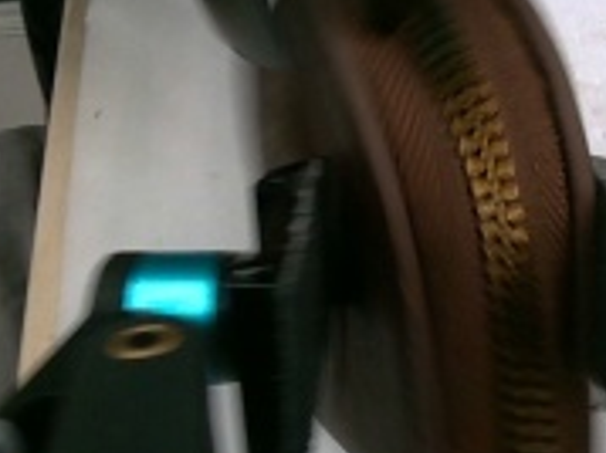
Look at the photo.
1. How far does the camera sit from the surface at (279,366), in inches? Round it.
Depth: 3 in.
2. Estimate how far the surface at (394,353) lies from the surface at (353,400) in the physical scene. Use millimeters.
Looks like 32 mm.
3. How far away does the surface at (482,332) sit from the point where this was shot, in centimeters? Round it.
It's roughly 10 cm from the lens.
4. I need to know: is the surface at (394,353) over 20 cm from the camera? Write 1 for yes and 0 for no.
0
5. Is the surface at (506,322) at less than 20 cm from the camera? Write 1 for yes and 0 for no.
1
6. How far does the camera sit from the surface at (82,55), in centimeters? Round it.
Estimated at 28 cm.
